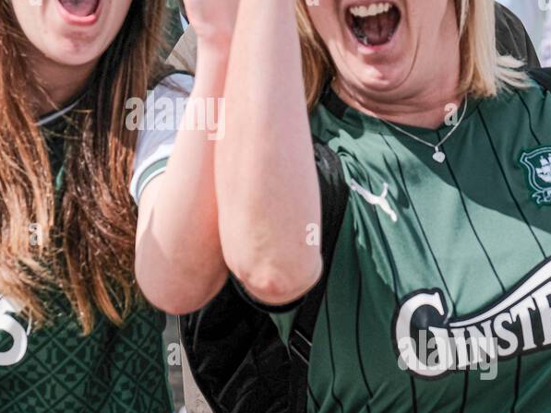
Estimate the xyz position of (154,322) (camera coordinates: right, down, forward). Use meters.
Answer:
(-0.18, 0.17, 2.55)

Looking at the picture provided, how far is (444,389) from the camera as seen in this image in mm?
2251

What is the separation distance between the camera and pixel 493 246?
7.61 ft

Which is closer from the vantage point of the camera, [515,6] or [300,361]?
[300,361]

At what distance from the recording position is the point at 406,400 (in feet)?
7.40

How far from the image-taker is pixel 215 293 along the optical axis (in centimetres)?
226

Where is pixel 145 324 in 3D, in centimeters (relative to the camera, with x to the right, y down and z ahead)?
(-19, 17, 252)

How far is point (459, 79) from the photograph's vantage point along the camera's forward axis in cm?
248

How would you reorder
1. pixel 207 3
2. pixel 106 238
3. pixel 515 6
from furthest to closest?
pixel 515 6
pixel 106 238
pixel 207 3

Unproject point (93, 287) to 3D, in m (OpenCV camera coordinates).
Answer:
(-0.26, 0.12, 2.45)

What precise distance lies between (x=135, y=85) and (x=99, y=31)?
0.36ft

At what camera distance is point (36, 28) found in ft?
8.07

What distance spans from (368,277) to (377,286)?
2cm

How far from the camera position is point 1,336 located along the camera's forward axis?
243 cm

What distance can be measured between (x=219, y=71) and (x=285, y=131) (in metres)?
0.12

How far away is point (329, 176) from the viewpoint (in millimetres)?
2293

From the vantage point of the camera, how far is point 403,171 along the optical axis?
2365 mm

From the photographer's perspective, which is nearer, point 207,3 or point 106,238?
point 207,3

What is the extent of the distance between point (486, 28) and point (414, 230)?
0.35 meters

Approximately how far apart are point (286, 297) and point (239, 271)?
71 mm

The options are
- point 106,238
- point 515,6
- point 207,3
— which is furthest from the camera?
point 515,6

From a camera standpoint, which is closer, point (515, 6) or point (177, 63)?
point (177, 63)

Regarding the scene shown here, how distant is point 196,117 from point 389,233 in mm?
342
